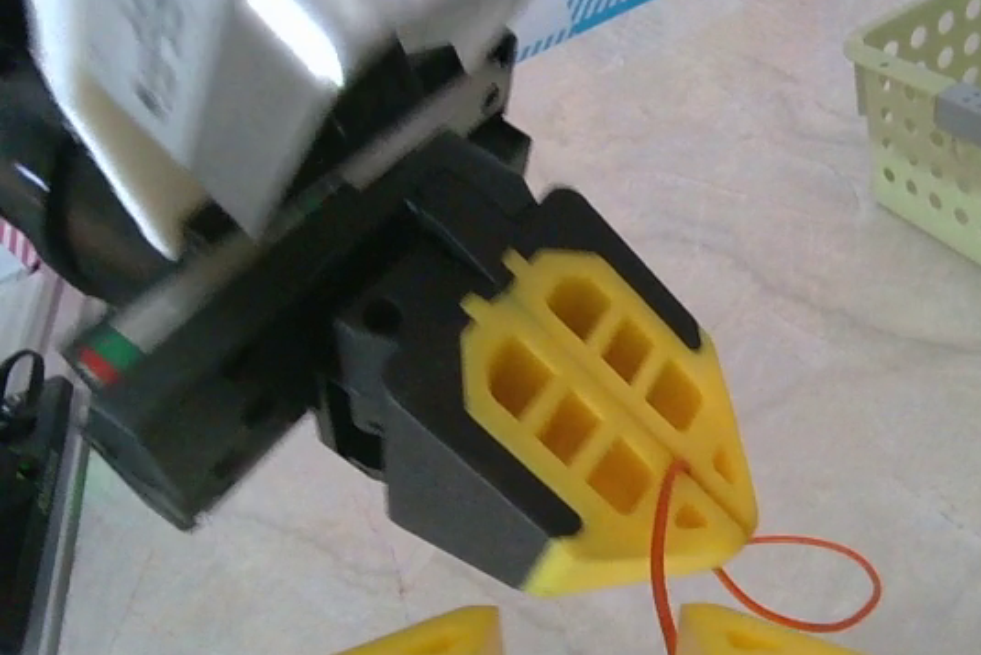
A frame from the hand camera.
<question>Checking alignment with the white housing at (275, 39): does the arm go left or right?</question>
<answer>Left.</answer>
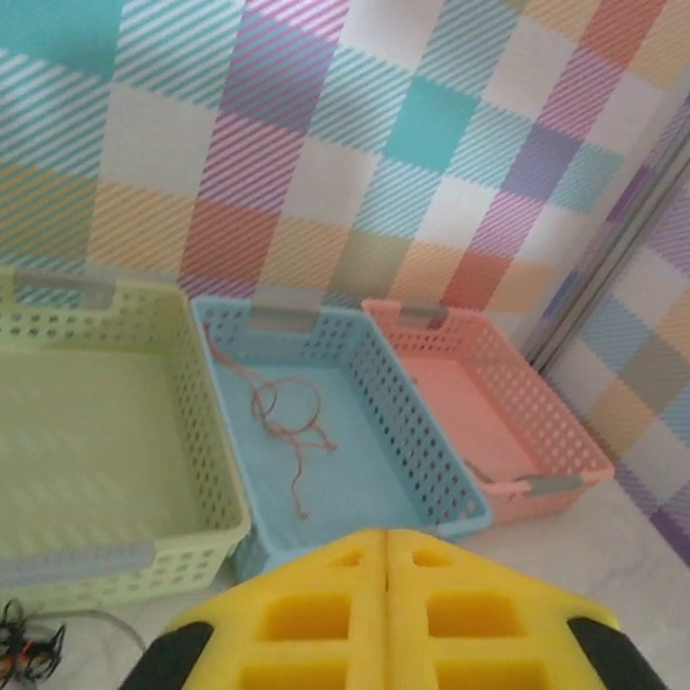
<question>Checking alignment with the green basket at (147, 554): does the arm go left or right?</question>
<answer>Left.</answer>
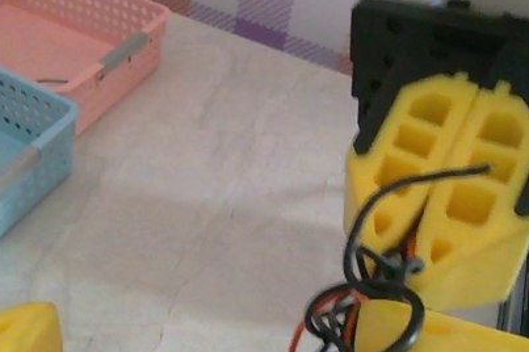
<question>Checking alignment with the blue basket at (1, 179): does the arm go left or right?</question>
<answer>Left.</answer>
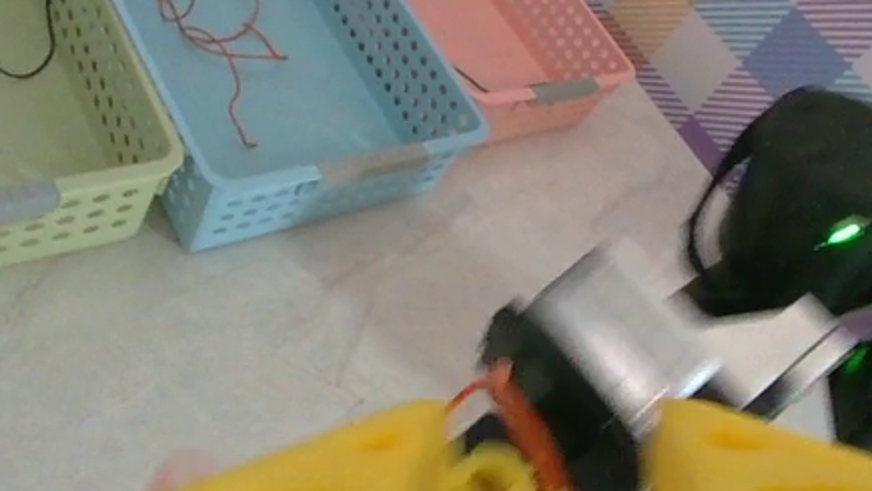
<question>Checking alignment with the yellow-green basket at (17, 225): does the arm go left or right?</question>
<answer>Left.</answer>
